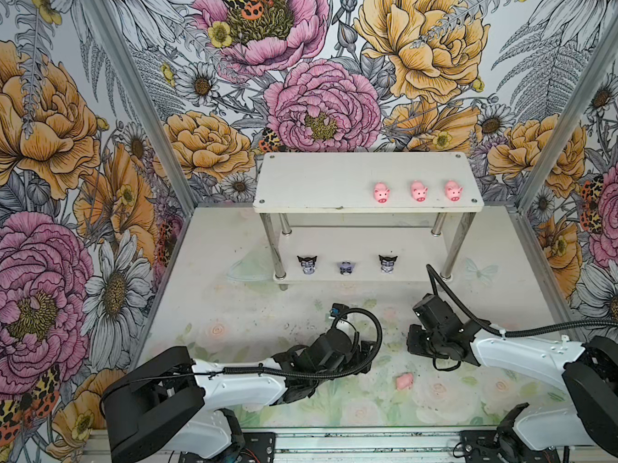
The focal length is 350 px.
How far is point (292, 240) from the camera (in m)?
1.124
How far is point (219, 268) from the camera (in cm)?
105.1
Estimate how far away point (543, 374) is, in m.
0.522
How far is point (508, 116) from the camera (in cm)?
102.5
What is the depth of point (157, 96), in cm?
95.3
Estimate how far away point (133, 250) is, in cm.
92.9
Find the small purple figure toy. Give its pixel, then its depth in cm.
(345, 268), 94.0 cm
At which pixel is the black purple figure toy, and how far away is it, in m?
(387, 263), 0.942 m
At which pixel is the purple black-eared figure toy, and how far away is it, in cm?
(308, 267), 94.2 cm
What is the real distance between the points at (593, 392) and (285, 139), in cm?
93.7
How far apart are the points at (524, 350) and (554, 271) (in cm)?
69.8
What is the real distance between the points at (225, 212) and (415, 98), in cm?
72.6
